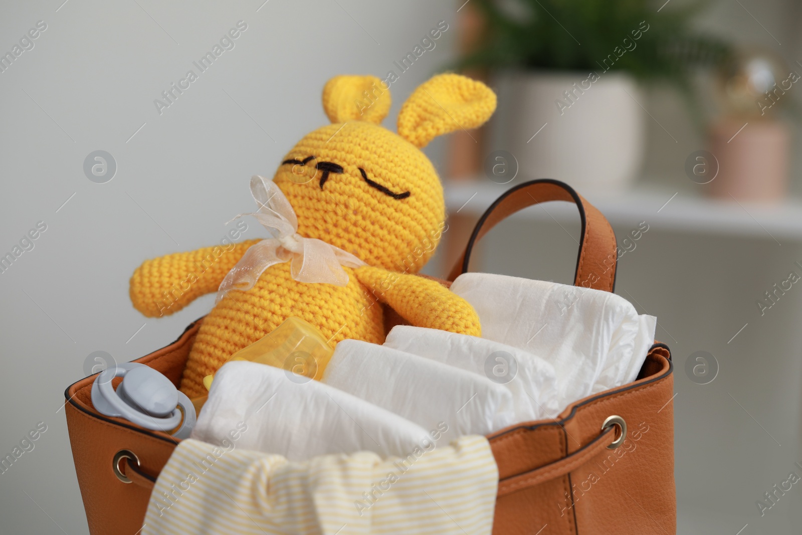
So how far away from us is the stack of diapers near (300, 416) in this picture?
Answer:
39.4cm
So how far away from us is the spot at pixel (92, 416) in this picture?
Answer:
40.2cm
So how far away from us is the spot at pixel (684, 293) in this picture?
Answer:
86.1cm
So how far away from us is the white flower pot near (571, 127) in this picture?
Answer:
78.9cm
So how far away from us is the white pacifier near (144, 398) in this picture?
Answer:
40.9cm
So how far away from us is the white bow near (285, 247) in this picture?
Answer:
47.1cm
